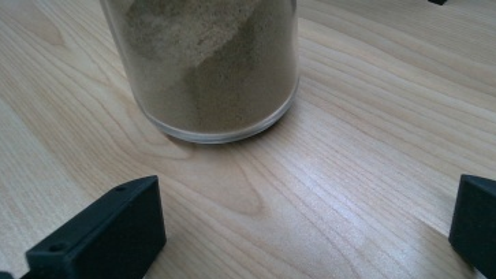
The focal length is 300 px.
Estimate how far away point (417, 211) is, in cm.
12.7
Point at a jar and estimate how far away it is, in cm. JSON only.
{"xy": [207, 51], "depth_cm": 10.8}
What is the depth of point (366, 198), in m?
0.131
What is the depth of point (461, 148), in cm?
14.7
